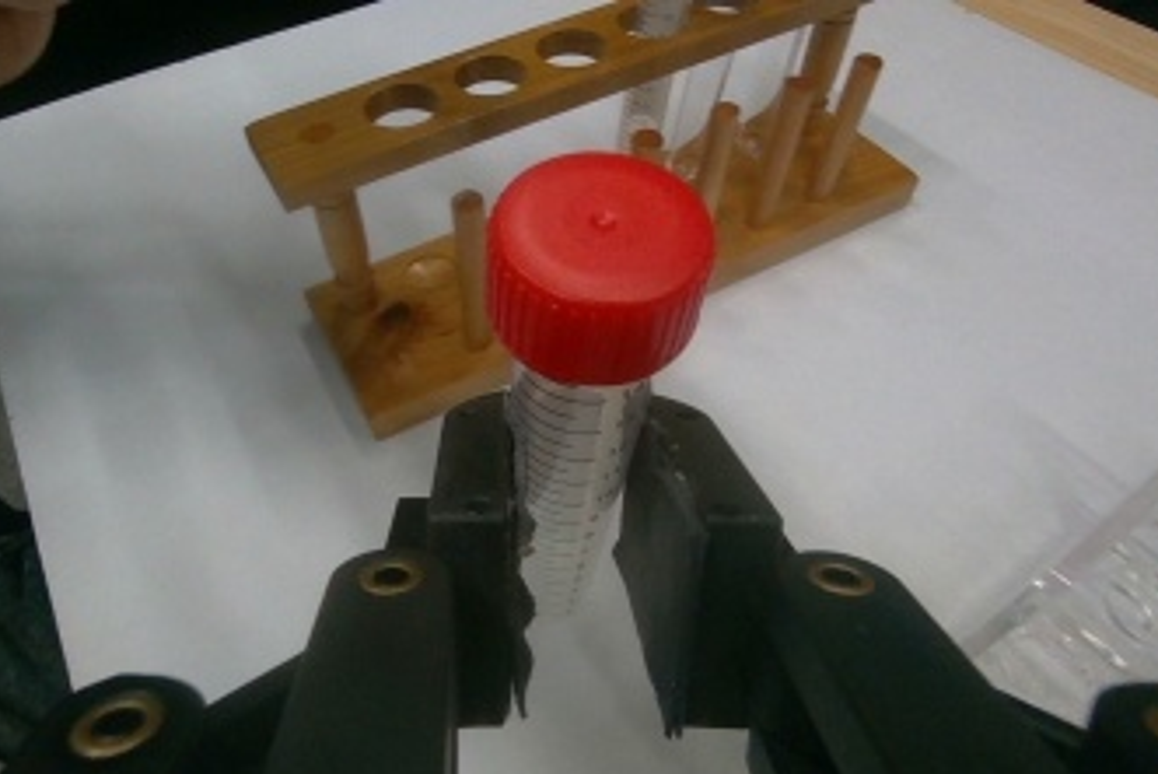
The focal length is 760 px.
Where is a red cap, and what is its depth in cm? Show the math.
Location: (603, 225)
Edges: (599, 155), (599, 383)
Size in the image = 383 - 155 = 228 px
Real size ≈ 1.7 cm
Depth = focal length * real size / size in the image = 760 * 1.7 / 228 = 5.7 cm
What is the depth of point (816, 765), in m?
0.068
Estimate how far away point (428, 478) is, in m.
0.247
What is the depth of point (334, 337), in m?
0.267
